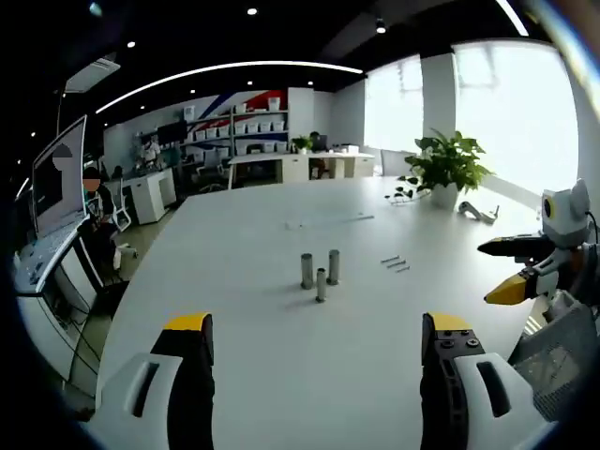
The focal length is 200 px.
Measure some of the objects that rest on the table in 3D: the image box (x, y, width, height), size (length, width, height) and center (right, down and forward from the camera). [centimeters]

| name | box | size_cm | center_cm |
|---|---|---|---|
| metal cylinder | [316, 268, 10, 35] | [1.3, 0.8, 5.9] | [3.3, 9.9, 30.3] |

